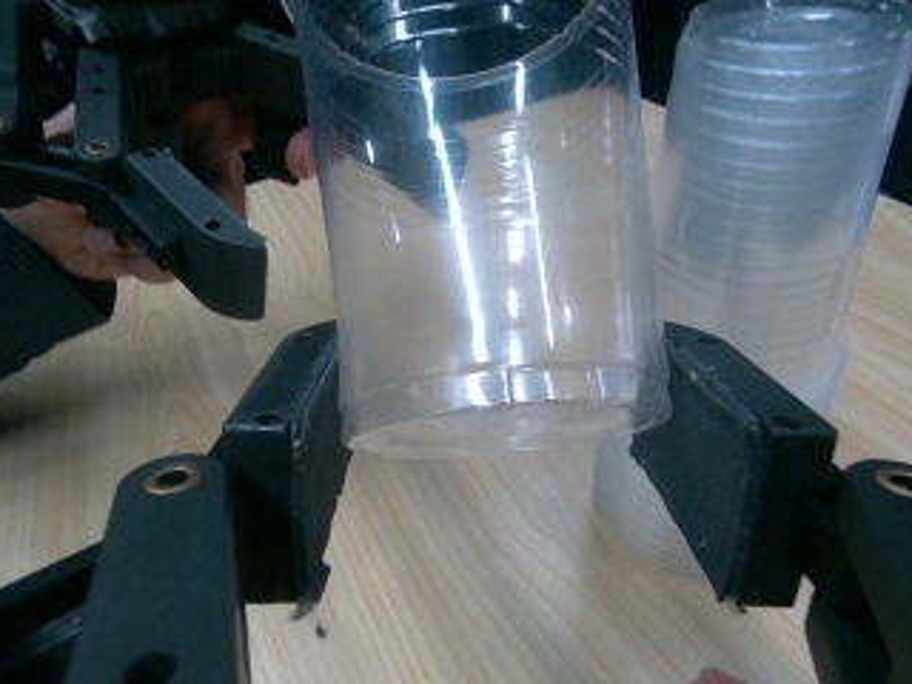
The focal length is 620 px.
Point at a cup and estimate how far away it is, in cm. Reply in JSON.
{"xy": [474, 104], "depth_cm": 7.9}
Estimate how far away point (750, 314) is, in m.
0.161
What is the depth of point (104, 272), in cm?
25.9
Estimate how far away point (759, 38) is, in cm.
13.3
